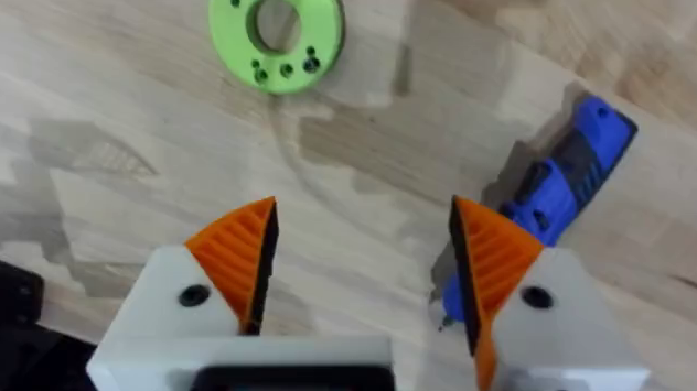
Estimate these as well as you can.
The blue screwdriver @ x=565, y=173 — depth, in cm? 28.4
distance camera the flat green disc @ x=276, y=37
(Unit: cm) 28.7
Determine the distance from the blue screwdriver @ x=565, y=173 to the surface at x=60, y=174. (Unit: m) 0.409
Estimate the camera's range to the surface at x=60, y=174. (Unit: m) 0.352
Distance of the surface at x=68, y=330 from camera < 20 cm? No.
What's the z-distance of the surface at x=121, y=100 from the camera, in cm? 31.8
